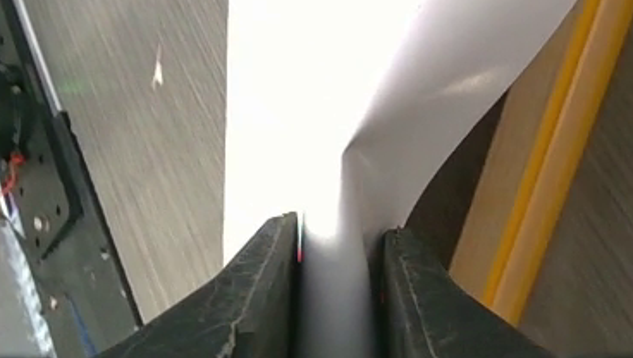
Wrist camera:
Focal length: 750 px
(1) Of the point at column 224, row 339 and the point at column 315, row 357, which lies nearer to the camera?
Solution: The point at column 224, row 339.
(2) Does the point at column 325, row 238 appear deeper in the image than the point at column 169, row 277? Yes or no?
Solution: No.
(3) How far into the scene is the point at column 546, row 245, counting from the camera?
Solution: ~24.0 centimetres.
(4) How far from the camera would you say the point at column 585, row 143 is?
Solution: ~22.9 centimetres.
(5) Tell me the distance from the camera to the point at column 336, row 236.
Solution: ~12.2 centimetres.
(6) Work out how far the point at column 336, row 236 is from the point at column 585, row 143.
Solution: ~13.6 centimetres.
